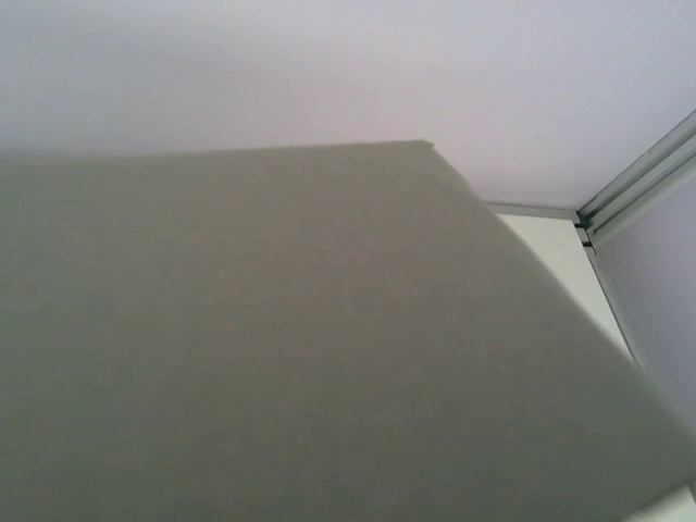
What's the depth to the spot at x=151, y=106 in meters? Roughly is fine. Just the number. 0.35
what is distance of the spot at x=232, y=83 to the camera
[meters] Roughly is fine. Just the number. 0.34
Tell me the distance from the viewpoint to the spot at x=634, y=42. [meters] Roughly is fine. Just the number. 0.34
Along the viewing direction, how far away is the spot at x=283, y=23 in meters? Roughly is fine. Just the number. 0.30
